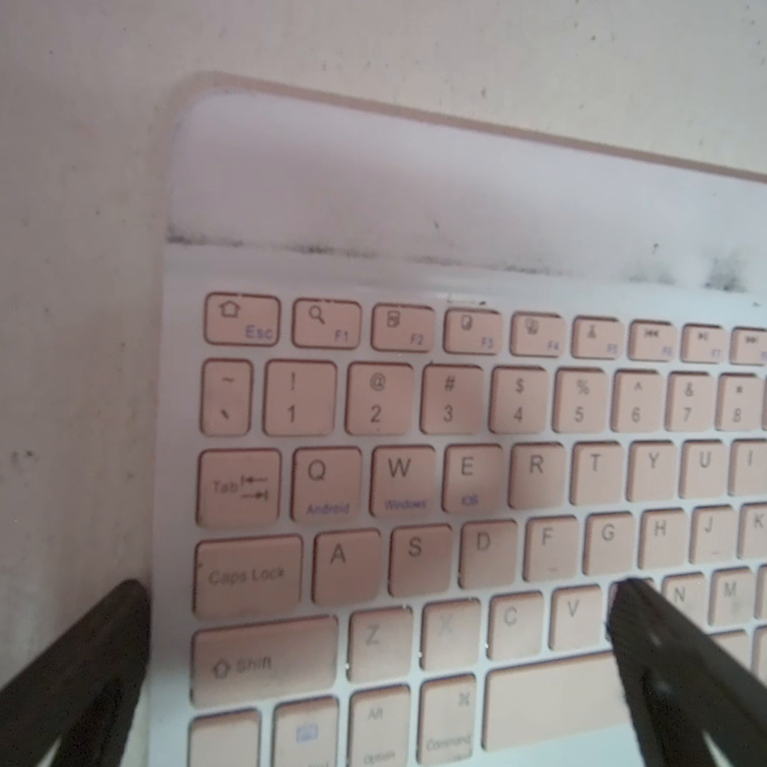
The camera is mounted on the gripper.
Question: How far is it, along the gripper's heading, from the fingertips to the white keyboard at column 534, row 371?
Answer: 3.6 cm

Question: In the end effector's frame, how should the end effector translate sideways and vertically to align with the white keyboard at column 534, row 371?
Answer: 3.6 cm right; 3.0 cm up

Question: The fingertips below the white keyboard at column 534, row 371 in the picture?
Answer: yes

